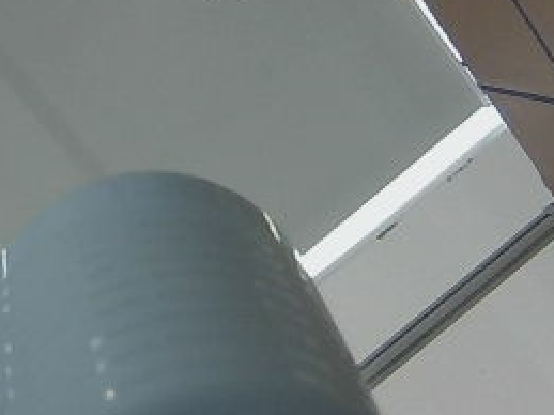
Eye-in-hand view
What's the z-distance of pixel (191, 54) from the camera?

2.504 metres.

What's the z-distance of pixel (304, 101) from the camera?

2.619 metres.

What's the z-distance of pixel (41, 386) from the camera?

0.140 metres.

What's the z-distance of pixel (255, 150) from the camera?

2.615 metres.

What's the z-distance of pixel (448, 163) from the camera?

2.748 metres.

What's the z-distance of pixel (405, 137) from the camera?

2.721 metres.

